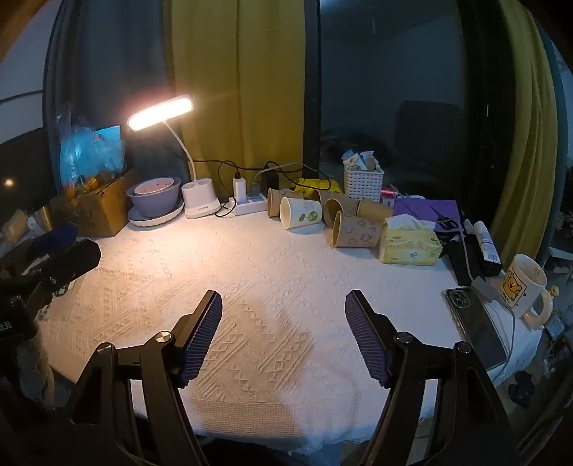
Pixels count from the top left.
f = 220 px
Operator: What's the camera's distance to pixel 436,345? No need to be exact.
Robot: ~22 centimetres
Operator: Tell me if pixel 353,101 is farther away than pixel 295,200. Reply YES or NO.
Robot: YES
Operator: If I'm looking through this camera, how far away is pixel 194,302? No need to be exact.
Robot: ~32 centimetres
